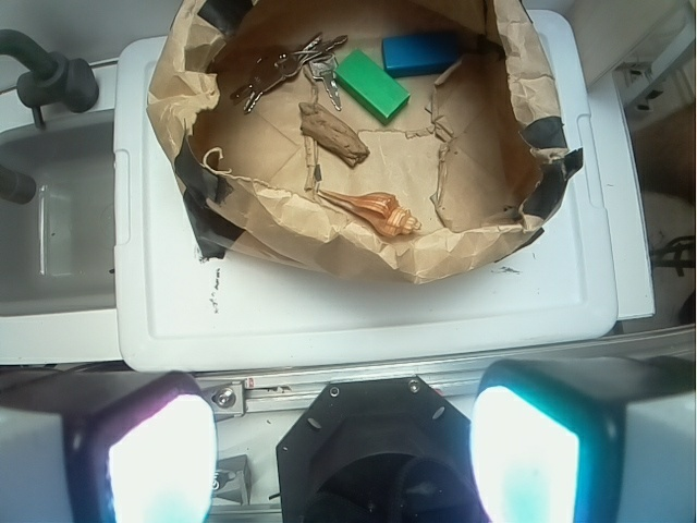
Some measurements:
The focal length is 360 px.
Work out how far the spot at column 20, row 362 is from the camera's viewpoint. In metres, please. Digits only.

0.314

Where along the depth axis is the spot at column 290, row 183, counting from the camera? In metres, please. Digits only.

0.305

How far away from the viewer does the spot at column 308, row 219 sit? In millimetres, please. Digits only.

191

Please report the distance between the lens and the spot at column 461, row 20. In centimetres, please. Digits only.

29.7

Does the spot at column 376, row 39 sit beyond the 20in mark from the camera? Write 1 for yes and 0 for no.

0

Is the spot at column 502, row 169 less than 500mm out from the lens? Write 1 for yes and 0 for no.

1

